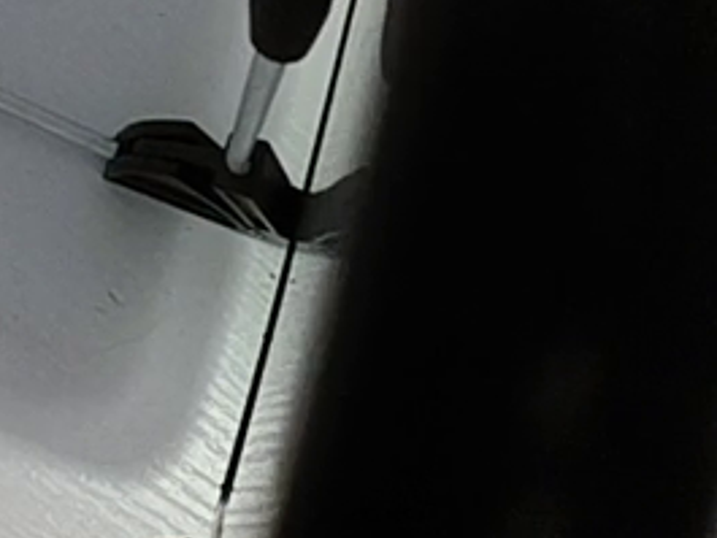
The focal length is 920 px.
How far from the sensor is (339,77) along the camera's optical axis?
0.251 meters

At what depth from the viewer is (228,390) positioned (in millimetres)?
235

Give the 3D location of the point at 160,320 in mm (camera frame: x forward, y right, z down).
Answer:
(227, -49, 13)

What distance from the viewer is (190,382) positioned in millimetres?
230

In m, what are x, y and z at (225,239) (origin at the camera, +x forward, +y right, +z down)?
(0.237, -0.034, -0.008)

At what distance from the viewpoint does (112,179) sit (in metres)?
0.221

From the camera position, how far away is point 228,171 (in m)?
0.223

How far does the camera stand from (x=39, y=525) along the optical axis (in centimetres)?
20.9

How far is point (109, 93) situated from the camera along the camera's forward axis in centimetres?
22.4

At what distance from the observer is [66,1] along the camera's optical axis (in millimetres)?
219

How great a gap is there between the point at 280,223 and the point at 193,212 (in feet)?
0.073

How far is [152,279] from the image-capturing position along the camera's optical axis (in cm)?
22.7

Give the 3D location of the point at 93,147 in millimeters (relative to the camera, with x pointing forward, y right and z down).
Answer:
(221, -66, -30)

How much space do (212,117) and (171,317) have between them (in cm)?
5.4
